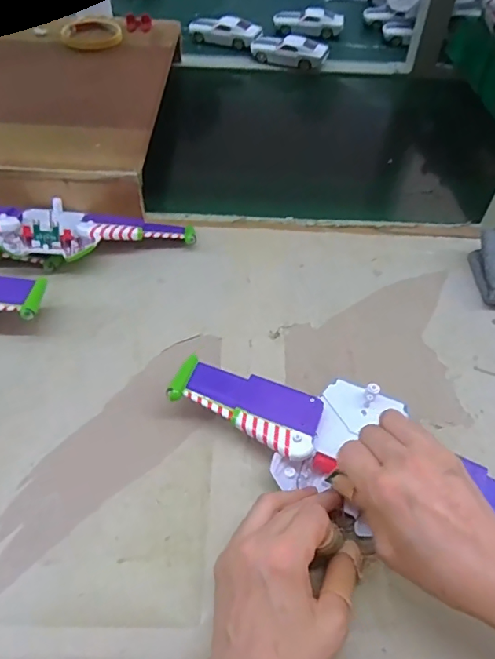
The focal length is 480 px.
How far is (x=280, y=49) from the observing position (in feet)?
2.724

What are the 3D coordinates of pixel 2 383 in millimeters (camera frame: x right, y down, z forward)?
(-213, 47, 421)

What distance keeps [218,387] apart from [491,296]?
0.296 meters

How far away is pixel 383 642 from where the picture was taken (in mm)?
308

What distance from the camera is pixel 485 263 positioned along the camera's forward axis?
0.497 meters

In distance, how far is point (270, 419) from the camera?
1.214 ft

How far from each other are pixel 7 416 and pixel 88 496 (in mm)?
104

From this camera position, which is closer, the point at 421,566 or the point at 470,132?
the point at 421,566

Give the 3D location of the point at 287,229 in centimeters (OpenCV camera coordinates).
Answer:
(4.7, -11.6, 56.0)

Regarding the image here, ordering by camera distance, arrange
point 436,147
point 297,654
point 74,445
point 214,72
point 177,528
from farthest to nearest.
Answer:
point 436,147 → point 214,72 → point 74,445 → point 177,528 → point 297,654

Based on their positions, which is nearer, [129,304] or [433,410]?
[433,410]

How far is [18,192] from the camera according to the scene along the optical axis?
545 mm

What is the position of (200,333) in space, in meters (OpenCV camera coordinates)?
(-0.045, 0.004, 0.460)

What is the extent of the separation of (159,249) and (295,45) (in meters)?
0.535

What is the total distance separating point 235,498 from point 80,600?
0.122 meters

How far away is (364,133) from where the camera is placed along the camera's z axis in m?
0.878

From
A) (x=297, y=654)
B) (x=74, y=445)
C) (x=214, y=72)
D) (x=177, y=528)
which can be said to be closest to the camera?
(x=297, y=654)

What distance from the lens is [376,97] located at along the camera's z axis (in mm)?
875

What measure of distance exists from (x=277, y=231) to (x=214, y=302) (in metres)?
0.132

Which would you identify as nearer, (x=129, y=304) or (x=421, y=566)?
(x=421, y=566)

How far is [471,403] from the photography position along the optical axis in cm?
42.1

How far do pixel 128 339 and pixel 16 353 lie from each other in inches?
3.95

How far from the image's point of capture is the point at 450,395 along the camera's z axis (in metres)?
0.426
